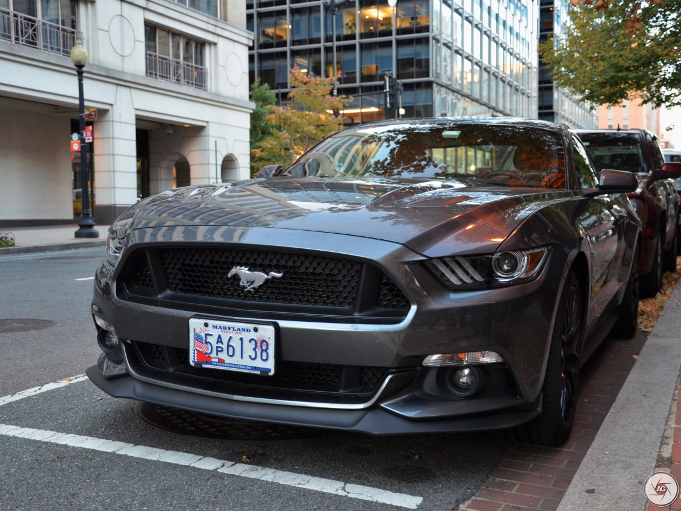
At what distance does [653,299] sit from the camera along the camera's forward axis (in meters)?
7.93

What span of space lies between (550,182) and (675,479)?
187 cm

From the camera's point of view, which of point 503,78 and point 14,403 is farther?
point 503,78

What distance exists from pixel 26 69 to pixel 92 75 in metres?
2.68

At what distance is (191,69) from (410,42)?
84.1 feet

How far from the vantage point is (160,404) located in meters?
3.05

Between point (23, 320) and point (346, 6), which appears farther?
point (346, 6)

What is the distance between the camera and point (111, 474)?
9.67 feet

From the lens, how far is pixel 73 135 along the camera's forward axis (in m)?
20.8

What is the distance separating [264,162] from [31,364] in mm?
40062

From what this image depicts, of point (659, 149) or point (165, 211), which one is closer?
point (165, 211)

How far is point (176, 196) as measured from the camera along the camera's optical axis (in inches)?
144

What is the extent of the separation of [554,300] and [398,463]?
0.95 meters

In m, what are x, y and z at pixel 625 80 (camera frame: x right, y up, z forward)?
(8.22, 5.04, 21.10)

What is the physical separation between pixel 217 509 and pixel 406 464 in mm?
867

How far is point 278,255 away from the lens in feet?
9.56

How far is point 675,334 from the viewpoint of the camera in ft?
18.7

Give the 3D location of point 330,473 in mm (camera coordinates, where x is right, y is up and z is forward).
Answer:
(-39, -887, 2999)

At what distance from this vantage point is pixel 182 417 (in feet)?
12.0

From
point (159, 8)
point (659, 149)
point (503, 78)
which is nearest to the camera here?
point (659, 149)

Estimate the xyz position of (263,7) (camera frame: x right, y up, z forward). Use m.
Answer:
(-6.08, 19.56, 58.12)

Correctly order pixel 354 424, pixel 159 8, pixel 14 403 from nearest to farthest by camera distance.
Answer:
pixel 354 424 → pixel 14 403 → pixel 159 8

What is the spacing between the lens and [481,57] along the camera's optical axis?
6155 cm
